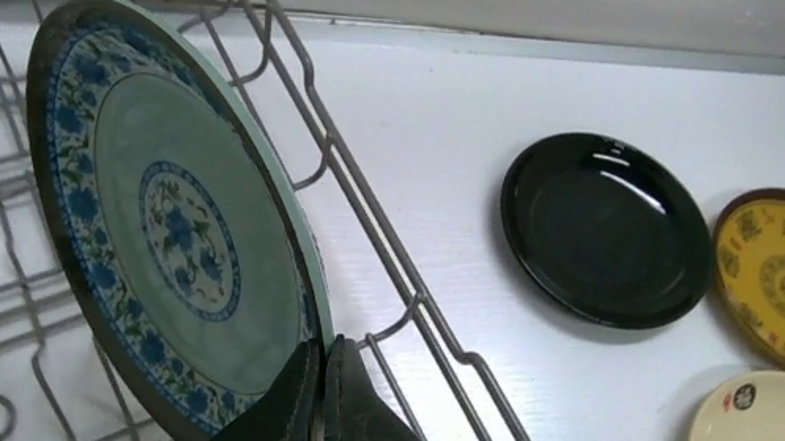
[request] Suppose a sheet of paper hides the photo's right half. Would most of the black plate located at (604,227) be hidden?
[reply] Yes.
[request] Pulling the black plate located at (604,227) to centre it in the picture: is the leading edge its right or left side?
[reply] Left.
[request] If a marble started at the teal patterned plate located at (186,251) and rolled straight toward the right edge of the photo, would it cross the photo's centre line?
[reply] Yes.
